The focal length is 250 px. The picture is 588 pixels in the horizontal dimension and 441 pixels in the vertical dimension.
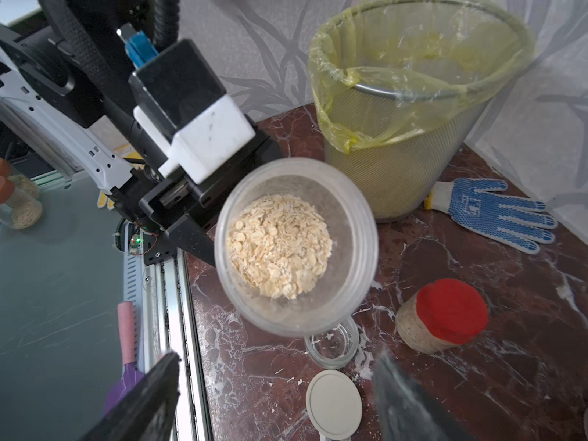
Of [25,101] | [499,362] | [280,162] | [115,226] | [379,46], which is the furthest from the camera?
[115,226]

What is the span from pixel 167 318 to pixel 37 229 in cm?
47.0

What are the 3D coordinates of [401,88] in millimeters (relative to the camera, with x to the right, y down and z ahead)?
(115, -134, 281)

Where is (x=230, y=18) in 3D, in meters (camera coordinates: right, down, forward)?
(-0.161, -0.472, 0.613)

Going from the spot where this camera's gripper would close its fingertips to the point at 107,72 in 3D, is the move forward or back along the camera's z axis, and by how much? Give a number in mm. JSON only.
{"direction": "forward", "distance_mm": 35}

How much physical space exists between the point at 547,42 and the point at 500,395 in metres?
0.552

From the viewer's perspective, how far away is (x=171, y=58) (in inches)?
3.72

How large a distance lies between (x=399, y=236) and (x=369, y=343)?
0.205 meters

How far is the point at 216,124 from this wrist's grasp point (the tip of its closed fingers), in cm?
9.3

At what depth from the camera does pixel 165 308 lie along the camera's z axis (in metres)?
0.471

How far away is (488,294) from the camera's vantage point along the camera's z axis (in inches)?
17.79

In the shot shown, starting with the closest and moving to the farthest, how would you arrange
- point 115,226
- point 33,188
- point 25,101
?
point 25,101
point 115,226
point 33,188

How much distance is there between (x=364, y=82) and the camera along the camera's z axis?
303 mm

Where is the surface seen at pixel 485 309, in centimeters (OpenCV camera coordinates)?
(22.6, 9.9, 31.5)

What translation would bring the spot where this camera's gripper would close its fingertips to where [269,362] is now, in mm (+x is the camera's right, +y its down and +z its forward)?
(-35, 171, 316)

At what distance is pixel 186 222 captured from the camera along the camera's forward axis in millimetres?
159

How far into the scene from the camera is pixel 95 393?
0.395 m

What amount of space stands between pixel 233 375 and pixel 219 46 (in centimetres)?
71.8

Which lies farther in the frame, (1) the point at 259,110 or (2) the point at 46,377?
(1) the point at 259,110

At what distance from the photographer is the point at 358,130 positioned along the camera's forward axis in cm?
36.3

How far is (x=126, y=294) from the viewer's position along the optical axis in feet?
1.591

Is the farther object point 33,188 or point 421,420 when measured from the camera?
point 33,188

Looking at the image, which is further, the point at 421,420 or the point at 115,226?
the point at 115,226

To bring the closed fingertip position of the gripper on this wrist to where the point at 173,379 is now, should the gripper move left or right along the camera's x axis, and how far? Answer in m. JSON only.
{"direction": "left", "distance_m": 0.035}

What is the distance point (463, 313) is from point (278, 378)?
278 millimetres

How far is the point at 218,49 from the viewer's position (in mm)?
649

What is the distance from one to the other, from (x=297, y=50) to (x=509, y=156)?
1.929 ft
